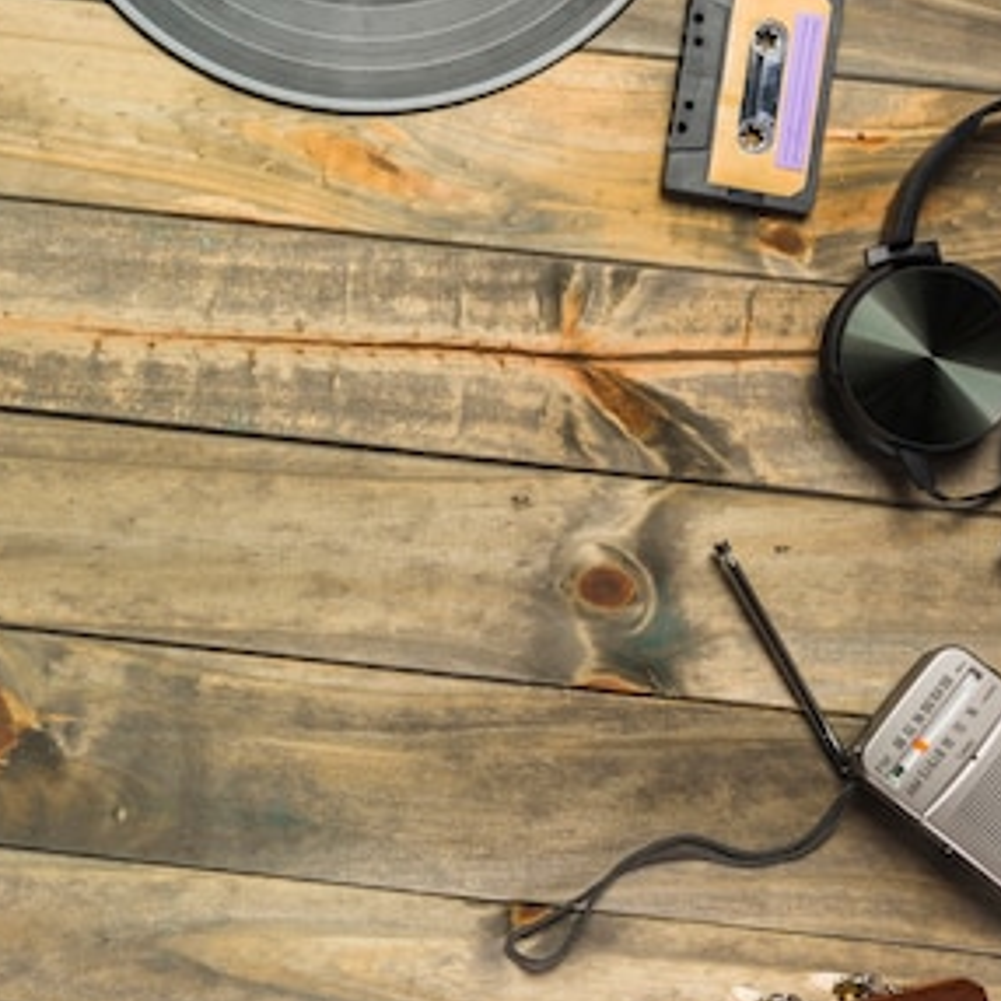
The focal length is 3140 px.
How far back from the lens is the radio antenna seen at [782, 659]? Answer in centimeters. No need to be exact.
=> 134
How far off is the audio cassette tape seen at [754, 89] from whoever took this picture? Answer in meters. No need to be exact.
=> 1.35
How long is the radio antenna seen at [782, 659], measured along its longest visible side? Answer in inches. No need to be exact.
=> 4
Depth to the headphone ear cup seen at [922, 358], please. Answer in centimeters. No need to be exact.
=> 132
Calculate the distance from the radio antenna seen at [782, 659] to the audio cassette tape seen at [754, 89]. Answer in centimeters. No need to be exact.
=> 25
